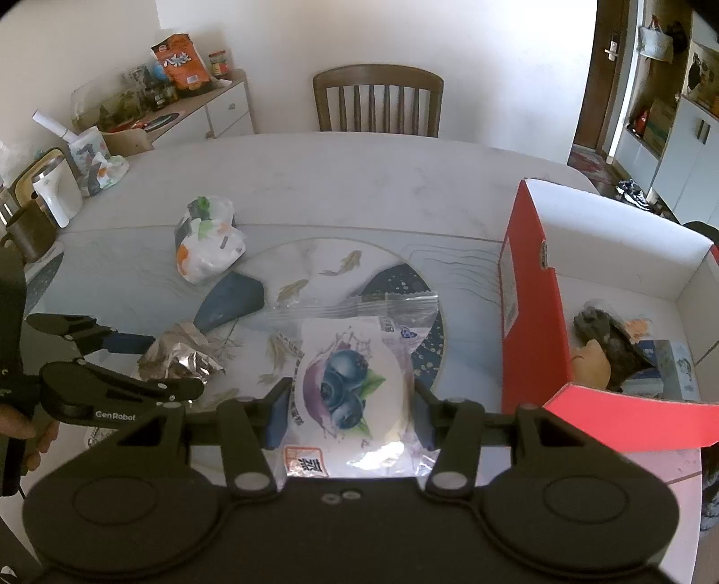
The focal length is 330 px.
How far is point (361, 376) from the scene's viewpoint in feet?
0.402

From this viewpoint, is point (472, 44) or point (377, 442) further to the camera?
point (472, 44)

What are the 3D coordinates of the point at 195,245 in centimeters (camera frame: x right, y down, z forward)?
(-16.2, -7.0, 29.4)

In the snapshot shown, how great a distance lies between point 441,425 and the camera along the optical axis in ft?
0.308

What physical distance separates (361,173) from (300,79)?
2.441ft

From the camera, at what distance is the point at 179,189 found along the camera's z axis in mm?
448

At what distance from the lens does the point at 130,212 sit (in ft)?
1.382

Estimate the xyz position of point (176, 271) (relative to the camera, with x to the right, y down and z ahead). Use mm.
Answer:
(-204, -51, 329)

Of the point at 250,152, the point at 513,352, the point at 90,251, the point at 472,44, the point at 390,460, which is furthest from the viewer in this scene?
the point at 472,44

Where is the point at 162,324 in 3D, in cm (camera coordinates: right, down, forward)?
(-19.2, 0.7, 28.5)

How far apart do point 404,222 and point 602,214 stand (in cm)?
21.3

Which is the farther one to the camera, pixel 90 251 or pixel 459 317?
pixel 90 251

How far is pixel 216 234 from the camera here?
0.305 meters

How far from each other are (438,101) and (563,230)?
80.9cm

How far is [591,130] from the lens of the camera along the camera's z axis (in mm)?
1831

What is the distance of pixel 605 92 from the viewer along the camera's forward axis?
1532 mm

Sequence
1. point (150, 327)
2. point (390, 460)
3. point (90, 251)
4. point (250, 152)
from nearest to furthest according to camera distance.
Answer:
point (390, 460) → point (150, 327) → point (90, 251) → point (250, 152)

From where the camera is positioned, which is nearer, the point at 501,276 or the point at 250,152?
the point at 501,276

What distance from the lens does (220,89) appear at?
78.3cm

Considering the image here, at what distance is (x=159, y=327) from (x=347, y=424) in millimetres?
255

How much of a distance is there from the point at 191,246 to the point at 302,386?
24.4 centimetres

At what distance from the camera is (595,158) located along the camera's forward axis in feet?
6.254

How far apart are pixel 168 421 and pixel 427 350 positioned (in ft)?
0.694
